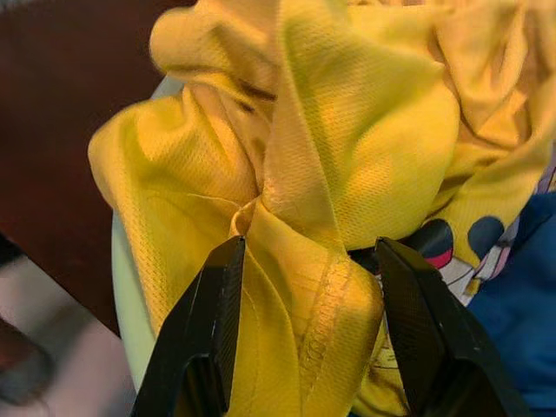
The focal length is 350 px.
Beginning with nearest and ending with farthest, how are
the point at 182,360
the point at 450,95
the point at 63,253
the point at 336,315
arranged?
the point at 182,360 < the point at 336,315 < the point at 450,95 < the point at 63,253

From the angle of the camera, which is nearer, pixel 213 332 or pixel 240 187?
pixel 213 332

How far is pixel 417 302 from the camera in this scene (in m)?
0.082

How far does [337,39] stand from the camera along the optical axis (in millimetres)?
91

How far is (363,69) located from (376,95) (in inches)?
0.47

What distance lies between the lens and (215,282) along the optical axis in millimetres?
85

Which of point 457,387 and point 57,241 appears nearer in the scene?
point 457,387

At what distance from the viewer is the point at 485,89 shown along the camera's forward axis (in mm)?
139

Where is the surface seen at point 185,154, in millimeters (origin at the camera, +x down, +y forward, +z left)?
(-18, 126, 33)

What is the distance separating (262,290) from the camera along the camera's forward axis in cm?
11.2

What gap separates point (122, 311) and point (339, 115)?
9.7cm

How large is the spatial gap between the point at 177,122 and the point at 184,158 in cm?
1.4

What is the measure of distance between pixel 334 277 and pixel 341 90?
2.16 inches

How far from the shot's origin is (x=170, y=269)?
10.5 cm

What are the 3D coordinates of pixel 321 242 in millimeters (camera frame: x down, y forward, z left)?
(12, 114, -14)

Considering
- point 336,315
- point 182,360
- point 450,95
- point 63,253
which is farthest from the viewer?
point 63,253

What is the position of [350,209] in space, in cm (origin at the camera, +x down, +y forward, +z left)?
(0.2, 11.9, -2.4)

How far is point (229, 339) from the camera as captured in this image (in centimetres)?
8.3

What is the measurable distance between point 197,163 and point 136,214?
3.4 cm

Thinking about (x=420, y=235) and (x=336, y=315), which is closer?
(x=336, y=315)

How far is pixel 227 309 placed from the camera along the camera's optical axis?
0.270ft

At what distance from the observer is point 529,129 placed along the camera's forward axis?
139 mm

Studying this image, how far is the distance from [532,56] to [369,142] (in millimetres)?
82
